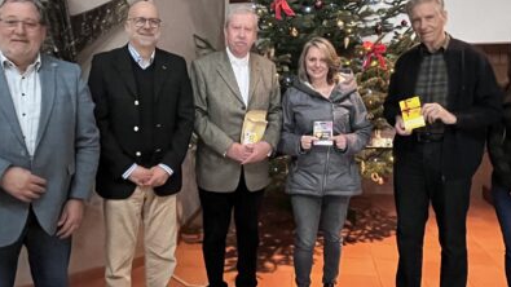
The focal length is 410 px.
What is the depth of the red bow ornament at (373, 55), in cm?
319.9
